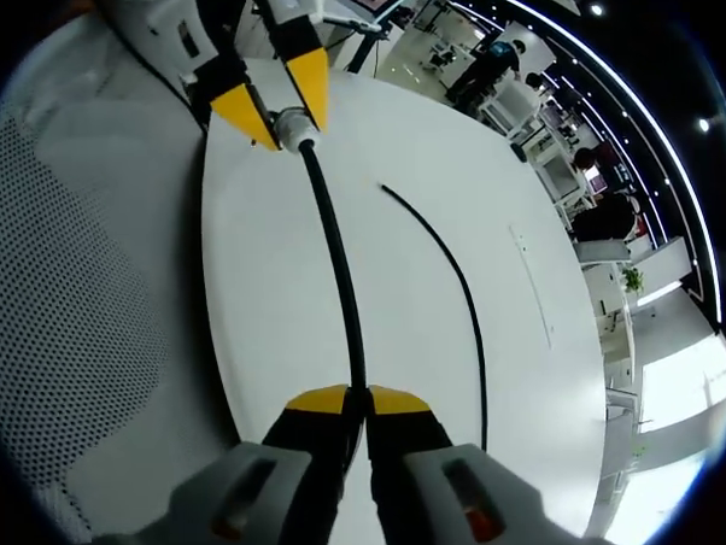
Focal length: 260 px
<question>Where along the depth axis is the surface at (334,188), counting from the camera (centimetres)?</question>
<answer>About 30.5 cm.</answer>
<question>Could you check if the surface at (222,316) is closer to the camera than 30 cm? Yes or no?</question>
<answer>Yes.</answer>
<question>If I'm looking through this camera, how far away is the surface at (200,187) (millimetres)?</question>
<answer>About 232 mm.</answer>
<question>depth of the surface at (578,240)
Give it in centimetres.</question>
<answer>About 104.7 cm.</answer>
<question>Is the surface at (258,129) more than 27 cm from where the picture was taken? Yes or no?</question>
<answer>No.</answer>
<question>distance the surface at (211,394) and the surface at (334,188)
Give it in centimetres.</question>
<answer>About 26.5 cm.</answer>
